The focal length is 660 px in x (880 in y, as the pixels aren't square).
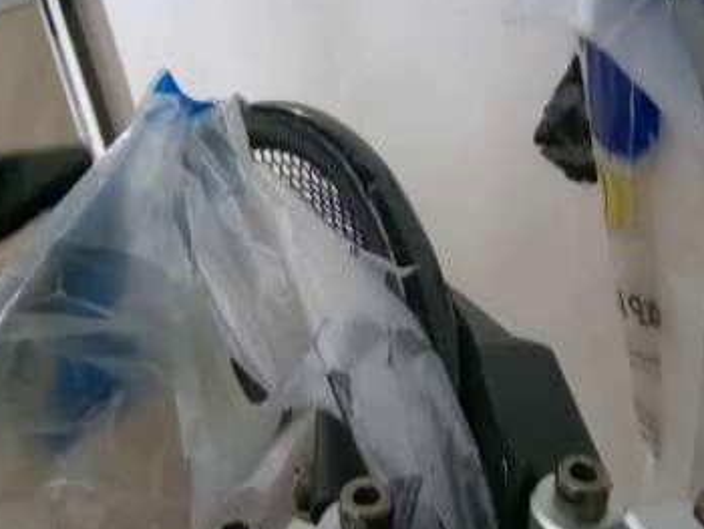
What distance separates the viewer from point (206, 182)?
162 millimetres

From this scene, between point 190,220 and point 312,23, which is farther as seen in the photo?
point 312,23

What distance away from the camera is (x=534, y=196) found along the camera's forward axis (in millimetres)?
498

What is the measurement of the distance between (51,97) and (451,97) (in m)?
2.129

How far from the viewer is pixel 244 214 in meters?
0.154

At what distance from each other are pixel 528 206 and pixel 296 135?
38.0 centimetres

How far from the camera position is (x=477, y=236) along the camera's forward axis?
0.550m

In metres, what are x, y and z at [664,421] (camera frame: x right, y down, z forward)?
(0.195, 0.074, 0.403)

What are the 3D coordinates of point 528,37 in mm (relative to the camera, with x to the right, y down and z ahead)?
(124, -120, 473)

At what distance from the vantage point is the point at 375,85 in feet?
1.984

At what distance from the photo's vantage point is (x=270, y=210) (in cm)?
14.8

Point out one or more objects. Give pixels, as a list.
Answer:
- garbage bag (316, 385)

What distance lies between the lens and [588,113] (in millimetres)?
411

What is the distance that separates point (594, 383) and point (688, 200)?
18.1 centimetres

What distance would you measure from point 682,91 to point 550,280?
206 millimetres

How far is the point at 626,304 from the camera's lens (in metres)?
0.424
